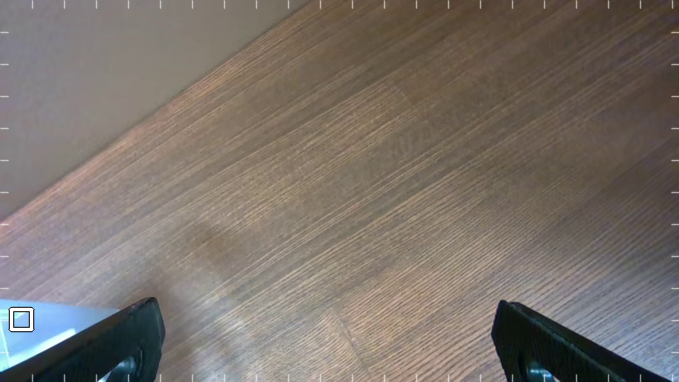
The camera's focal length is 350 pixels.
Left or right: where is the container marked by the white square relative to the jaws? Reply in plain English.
From what I can see, left.

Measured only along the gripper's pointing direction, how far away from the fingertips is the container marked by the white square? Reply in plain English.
That'd be 0.177 metres.

